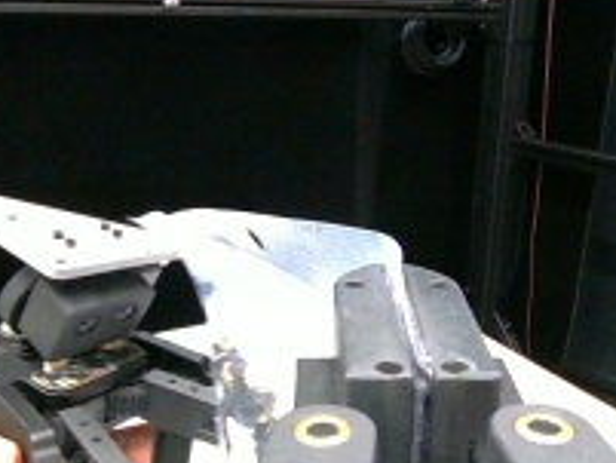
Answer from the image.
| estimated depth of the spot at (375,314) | 3.7 in. |
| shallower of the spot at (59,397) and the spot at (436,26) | The spot at (59,397). |
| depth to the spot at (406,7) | 52.0 in. |
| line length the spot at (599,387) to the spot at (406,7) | 45.1 in. |
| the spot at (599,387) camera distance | 69.6 in. |
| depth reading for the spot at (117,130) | 45.2 in. |
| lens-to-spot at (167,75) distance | 45.7 in. |
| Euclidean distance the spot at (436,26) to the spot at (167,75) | 23.2 in. |
